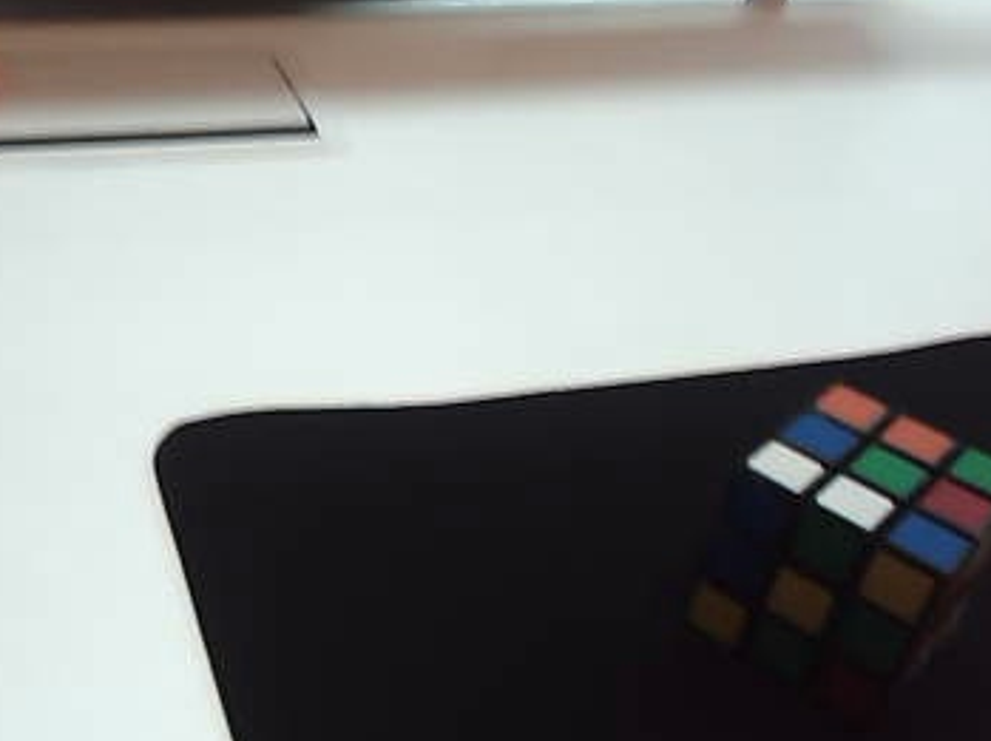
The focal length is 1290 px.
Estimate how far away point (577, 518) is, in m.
0.404
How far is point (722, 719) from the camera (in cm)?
34.6
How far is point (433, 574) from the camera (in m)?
0.380
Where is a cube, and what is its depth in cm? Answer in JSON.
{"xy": [861, 520], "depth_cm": 32.1}
